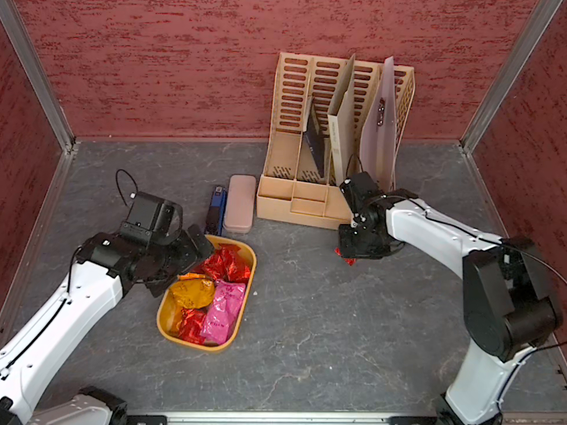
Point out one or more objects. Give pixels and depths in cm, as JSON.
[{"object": "pink pencil case", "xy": [241, 197], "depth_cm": 108.0}, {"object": "black folder in organizer", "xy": [316, 138], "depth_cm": 104.0}]
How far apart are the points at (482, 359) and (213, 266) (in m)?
0.52
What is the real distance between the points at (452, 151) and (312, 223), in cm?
50.8
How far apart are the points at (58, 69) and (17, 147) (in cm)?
22.8
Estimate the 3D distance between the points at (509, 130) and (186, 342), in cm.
95.5
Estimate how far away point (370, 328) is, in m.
0.89
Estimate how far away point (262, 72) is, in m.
1.09
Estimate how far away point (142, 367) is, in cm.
83.6
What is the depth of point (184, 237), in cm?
72.5
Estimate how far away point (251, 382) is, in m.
0.82
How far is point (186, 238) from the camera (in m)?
0.72
